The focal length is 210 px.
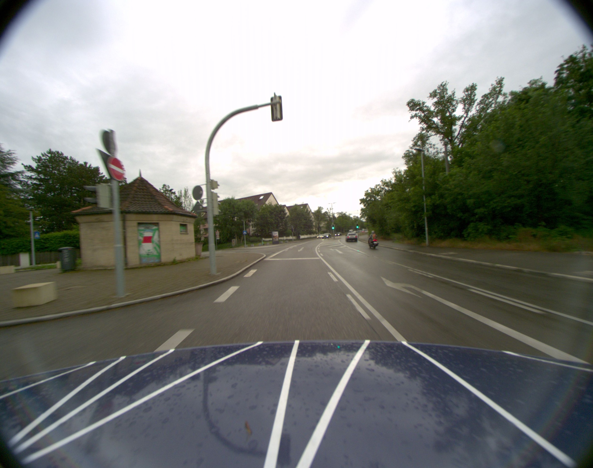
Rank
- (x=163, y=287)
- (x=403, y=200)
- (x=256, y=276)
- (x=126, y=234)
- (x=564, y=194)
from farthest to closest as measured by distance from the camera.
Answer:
1. (x=403, y=200)
2. (x=564, y=194)
3. (x=126, y=234)
4. (x=256, y=276)
5. (x=163, y=287)

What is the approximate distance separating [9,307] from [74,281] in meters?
3.61

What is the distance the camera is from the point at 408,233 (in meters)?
24.6

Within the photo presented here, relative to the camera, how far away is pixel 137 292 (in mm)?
6171

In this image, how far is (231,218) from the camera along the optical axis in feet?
144

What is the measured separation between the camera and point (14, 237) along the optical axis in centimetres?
2235

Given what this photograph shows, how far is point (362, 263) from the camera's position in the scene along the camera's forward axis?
1117 cm

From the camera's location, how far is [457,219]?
57.2 feet

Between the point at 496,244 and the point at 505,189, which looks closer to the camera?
the point at 496,244

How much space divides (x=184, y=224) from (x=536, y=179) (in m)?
19.1

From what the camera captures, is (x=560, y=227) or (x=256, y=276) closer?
(x=256, y=276)

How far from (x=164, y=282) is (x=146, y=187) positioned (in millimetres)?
6856

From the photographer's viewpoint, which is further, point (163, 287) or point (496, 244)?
point (496, 244)

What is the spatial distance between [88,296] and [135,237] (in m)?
4.31

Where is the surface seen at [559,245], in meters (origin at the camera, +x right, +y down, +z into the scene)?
(11.84, 0.44, 9.42)

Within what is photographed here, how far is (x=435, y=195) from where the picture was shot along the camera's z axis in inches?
649

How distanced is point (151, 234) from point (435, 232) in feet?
65.9

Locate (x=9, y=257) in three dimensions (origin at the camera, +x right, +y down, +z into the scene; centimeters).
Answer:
(-2617, 194, 1888)

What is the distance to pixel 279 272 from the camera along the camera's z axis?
9008 mm

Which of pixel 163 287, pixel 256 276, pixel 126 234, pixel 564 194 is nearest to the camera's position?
pixel 163 287

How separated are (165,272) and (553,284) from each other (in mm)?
13534

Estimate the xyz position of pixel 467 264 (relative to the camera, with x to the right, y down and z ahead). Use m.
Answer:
(7.66, 1.28, 9.39)

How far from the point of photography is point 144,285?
6.92 meters
